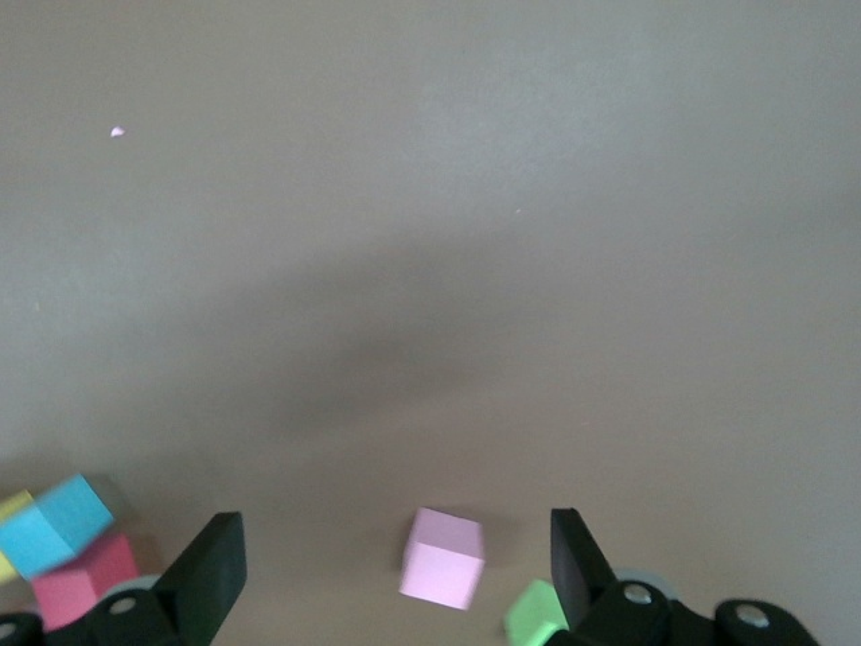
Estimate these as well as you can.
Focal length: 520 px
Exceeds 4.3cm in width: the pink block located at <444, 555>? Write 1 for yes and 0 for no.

1

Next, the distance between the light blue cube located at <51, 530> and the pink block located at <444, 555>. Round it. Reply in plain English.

My estimate is 36cm.

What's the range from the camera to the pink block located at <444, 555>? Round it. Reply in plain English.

About 48cm.

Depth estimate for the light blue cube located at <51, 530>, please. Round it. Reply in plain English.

47cm.

